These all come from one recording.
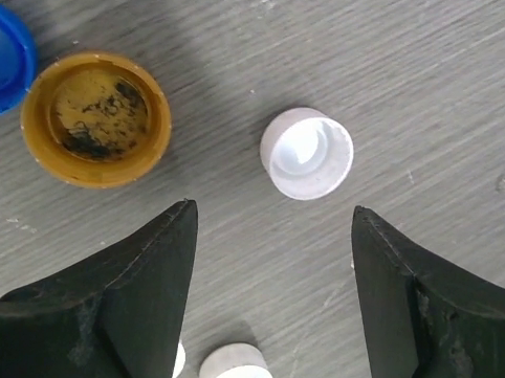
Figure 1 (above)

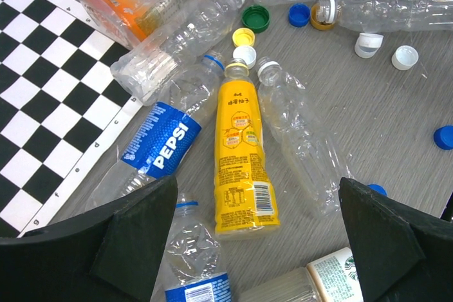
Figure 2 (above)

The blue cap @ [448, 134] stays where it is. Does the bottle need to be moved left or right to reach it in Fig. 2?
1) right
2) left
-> 1
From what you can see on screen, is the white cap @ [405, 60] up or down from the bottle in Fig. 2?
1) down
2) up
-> 2
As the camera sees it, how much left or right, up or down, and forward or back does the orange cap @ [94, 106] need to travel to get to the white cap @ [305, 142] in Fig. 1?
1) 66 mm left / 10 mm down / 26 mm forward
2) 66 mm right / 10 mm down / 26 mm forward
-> 2
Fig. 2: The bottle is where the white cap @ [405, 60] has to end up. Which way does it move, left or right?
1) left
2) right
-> 1
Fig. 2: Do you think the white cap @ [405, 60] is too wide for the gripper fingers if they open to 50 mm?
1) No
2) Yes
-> 1
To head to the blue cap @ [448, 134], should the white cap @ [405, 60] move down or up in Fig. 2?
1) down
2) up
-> 1
